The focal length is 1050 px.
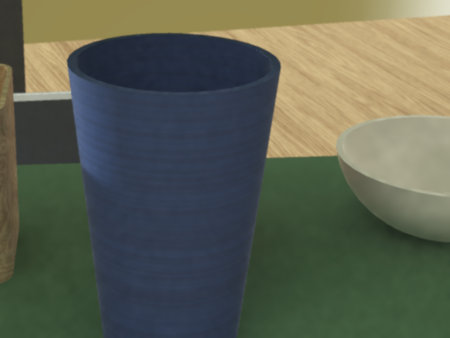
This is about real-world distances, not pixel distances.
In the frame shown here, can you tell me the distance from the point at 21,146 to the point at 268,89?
1045mm

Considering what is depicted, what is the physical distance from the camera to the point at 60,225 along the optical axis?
487 mm

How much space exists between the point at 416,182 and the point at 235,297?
0.18 metres

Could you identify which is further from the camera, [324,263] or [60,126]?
[60,126]

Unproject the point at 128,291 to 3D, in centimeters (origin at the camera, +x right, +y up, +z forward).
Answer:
(-3.4, -4.3, 36.9)

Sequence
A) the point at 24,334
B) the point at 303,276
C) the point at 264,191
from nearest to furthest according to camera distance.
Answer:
the point at 24,334 → the point at 303,276 → the point at 264,191

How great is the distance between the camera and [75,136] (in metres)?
1.37

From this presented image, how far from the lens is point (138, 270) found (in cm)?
36.2

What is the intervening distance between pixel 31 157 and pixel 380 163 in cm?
89.7

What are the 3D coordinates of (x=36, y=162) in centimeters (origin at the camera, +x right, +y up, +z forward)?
(-24.5, 0.9, 136.6)

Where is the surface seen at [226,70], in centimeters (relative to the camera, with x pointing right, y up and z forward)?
(0.1, 3.7, 39.3)

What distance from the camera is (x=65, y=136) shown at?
136.6cm

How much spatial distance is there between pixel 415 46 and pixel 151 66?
5541mm

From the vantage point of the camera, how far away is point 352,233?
0.49 metres

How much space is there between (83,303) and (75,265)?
32 mm

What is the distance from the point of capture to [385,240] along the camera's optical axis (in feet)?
1.59

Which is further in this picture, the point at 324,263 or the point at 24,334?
the point at 324,263

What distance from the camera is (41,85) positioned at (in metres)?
4.95

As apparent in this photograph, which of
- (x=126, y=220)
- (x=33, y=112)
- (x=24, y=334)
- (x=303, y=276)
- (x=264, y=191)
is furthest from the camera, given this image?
(x=33, y=112)

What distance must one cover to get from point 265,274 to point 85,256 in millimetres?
80

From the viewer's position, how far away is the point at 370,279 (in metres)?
0.45

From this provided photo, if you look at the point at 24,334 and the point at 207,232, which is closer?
the point at 207,232

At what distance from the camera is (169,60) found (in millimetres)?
397
